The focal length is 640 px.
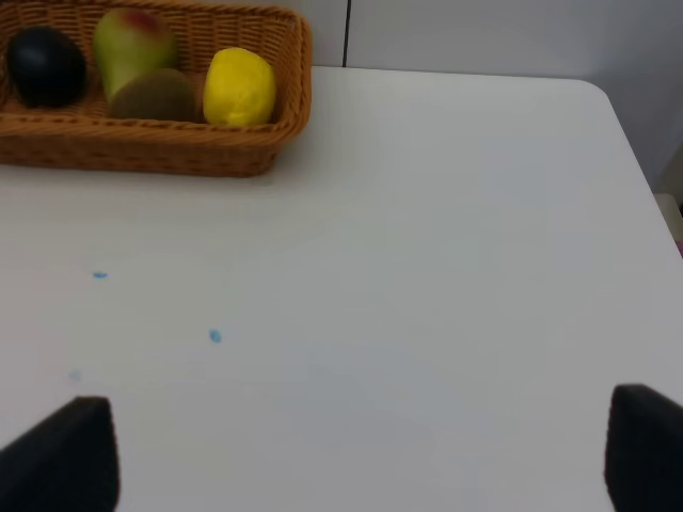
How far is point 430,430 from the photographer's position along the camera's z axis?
0.406 metres

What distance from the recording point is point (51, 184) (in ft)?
1.732

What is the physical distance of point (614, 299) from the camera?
0.490m

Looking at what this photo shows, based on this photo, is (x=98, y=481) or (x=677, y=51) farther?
(x=677, y=51)

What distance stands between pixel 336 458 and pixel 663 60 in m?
0.545

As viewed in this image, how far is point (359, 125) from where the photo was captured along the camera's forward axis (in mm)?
613

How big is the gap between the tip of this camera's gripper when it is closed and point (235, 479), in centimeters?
28.2

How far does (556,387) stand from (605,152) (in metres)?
0.279

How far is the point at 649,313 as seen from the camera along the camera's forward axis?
48.4cm

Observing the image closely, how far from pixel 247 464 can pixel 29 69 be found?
0.374 metres

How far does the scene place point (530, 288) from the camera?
0.491 meters

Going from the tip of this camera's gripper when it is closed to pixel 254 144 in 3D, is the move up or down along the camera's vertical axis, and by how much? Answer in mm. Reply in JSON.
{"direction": "up", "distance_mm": 118}

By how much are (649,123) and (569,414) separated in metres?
0.449

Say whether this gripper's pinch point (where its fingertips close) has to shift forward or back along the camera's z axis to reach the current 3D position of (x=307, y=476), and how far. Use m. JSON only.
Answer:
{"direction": "forward", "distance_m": 0.261}

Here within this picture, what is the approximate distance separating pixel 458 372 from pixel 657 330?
15.8 centimetres

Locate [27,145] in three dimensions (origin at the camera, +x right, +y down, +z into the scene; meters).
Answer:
(-0.240, -0.088, 0.500)

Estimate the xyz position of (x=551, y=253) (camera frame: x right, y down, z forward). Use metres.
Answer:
(0.169, -0.006, 0.517)

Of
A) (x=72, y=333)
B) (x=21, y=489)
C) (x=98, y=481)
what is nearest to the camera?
(x=21, y=489)

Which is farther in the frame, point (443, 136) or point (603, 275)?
point (443, 136)

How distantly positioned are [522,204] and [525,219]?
19 mm

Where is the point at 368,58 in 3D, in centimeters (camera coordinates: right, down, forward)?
(3.0, -20.8, 66.4)

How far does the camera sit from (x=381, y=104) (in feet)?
2.094

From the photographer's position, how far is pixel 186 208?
52.1cm

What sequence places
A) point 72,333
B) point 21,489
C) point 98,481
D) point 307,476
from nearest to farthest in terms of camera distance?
1. point 21,489
2. point 98,481
3. point 307,476
4. point 72,333

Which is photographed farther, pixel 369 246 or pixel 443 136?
pixel 443 136

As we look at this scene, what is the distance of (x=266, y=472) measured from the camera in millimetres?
381

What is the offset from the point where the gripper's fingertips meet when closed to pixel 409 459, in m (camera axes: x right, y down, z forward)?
(0.038, 0.090, 0.273)
